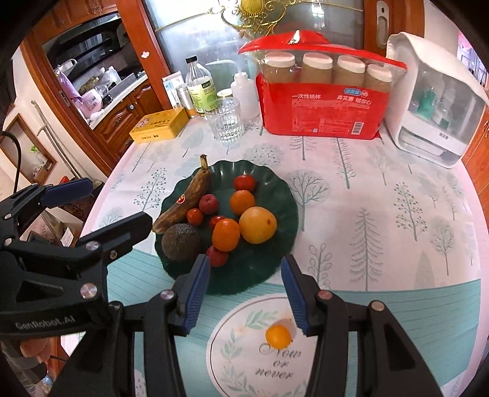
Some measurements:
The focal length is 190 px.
From the lens, the small orange fruit at (x=278, y=336) is about 0.191 m away.
From the lens, the spotted banana at (x=186, y=202) is about 0.306 m away.
From the lens, the avocado at (x=180, y=243) is about 0.243 m away.
From the lens, the yellow fruit at (x=257, y=225) is about 0.248 m away.
From the lens, the dark green scalloped plate at (x=284, y=195) is about 0.296 m away.
The yellow fruit at (x=257, y=225) has a width of 0.051 m.
